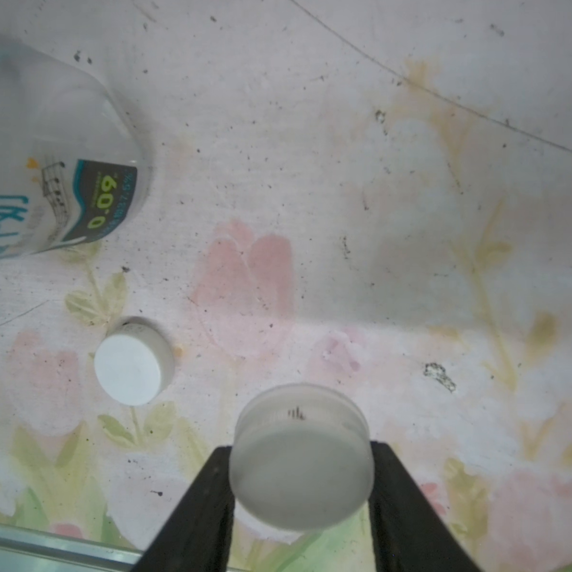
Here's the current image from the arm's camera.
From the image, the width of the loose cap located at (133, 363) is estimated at 1.7 in.
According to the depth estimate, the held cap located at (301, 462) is 3.2 in from the camera.
